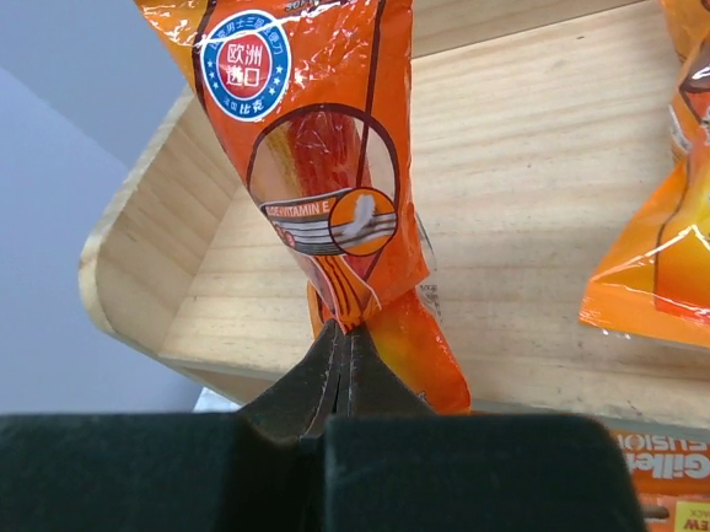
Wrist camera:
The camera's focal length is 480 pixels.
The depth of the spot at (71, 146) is sixty-seven centimetres.
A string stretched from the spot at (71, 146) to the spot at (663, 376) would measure seventy-four centimetres.
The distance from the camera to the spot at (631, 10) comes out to twenty-one centimetres.
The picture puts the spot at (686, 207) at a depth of twelve centimetres.
